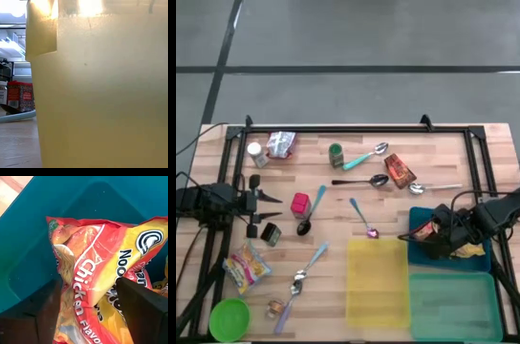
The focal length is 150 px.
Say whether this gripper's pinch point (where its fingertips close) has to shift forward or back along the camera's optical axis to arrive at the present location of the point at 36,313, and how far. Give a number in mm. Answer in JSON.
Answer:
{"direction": "back", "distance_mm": 50}

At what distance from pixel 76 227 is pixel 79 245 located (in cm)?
1.8

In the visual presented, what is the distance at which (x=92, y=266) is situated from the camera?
0.11 metres

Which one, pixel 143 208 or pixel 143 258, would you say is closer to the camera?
pixel 143 258

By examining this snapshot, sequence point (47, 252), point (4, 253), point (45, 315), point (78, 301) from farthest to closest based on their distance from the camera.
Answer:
point (47, 252) → point (4, 253) → point (78, 301) → point (45, 315)

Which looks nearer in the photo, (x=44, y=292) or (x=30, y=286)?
(x=44, y=292)

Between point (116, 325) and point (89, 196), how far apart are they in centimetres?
12.7

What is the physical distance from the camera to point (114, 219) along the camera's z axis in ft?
0.53

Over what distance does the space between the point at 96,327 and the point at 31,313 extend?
2.25 inches

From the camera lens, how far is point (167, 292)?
11.8 centimetres

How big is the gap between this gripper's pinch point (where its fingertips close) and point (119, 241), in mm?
37

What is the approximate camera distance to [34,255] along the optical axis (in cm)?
17.3

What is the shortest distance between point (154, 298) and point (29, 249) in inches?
5.52

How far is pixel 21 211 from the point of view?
4.61 inches

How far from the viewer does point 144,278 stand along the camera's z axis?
11.5cm

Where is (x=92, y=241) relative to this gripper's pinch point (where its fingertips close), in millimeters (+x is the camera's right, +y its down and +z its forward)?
(0, -32, 4)

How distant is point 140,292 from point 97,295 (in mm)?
28

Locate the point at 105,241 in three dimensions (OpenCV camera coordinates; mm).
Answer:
(15, -13, 112)

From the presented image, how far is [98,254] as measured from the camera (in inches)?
4.26

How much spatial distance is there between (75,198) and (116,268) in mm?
97

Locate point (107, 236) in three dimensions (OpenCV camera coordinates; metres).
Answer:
(0.017, -0.017, 0.114)

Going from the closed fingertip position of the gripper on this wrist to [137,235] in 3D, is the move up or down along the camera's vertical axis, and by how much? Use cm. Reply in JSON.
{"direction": "up", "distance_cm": 3.6}

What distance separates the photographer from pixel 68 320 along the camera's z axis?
0.11 meters

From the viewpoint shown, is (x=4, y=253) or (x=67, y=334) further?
(x=4, y=253)

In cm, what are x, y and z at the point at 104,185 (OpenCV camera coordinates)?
(2.2, -7.8, 15.9)

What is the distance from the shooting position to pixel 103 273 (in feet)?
0.34

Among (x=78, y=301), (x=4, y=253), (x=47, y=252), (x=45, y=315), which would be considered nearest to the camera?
(x=45, y=315)
